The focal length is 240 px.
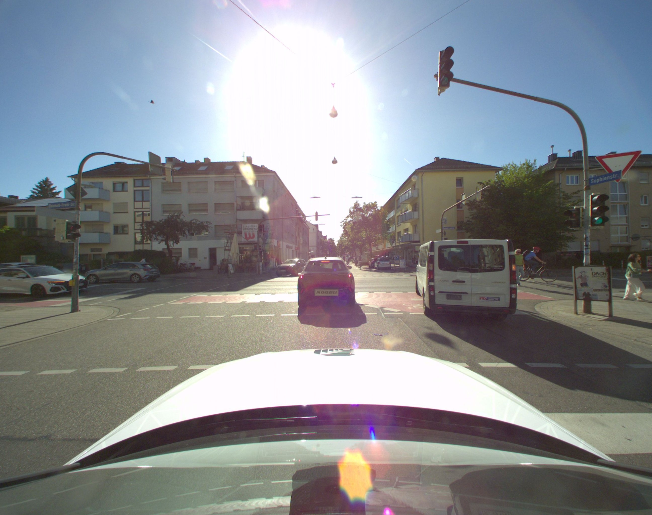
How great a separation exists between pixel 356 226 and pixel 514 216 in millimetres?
20118

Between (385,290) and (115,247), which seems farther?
(115,247)

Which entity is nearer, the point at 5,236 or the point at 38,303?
the point at 38,303

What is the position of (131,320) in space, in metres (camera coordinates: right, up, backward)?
(-5.27, -1.70, -6.45)

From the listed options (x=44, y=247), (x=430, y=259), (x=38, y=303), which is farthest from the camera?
(x=44, y=247)

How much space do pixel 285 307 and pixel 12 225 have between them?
46176 millimetres

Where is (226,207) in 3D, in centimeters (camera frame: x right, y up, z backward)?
(-1340, 611, -3134)

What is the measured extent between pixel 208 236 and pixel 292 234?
16613 mm

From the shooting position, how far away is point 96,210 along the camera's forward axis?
31.7 metres

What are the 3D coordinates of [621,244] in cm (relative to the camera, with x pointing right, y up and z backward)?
(3586, 145, -3003)

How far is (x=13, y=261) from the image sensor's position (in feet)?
83.7

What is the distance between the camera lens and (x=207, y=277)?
69.9 ft

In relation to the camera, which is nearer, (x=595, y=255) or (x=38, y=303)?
(x=38, y=303)

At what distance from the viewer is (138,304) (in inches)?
362

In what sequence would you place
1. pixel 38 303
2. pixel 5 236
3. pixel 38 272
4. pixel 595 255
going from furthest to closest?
pixel 5 236 → pixel 595 255 → pixel 38 272 → pixel 38 303

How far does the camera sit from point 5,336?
5243 mm

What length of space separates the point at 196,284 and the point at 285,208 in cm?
2524

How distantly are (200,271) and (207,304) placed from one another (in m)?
22.8

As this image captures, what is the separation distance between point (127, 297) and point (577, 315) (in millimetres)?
15781

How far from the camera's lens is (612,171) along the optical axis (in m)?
6.31

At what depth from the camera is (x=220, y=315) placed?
6.85 meters

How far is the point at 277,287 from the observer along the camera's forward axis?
39.7ft

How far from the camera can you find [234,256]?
26.4 metres
